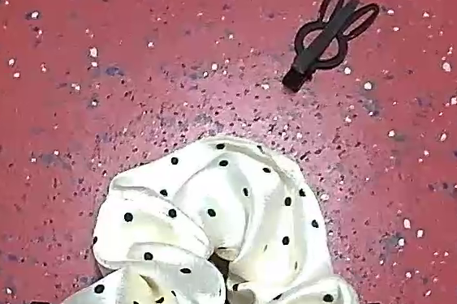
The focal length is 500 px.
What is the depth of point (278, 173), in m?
0.13
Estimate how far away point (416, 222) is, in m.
0.16
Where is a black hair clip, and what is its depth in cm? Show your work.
Position in the image: (341, 22)
Edge pixels: (304, 24), (344, 56)
Size in pixels = √((344 - 304)² + (56 - 24)²) = 51 px
Real size ≈ 1.9 cm
Depth = focal length × real size / size in pixels = 500 × 1.9 / 51 = 18.6 cm
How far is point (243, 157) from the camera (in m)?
0.13
